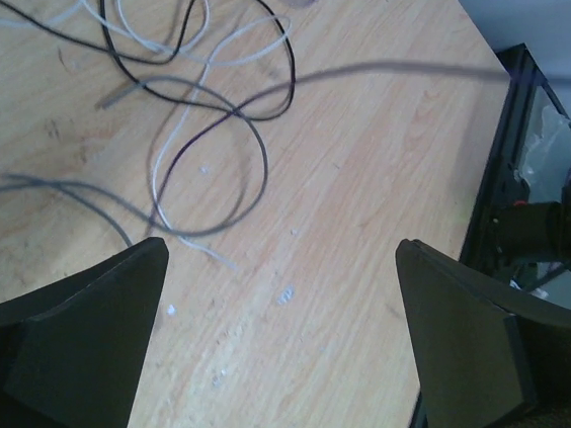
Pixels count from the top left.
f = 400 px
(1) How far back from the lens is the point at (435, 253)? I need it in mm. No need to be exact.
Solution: About 123 mm from the camera.
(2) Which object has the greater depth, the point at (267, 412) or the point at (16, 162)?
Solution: The point at (267, 412) is more distant.
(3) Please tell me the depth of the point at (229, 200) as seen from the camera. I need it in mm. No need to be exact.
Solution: The point at (229, 200) sits about 273 mm away.
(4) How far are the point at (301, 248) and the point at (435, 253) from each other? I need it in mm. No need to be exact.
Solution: Best guess: 183 mm.
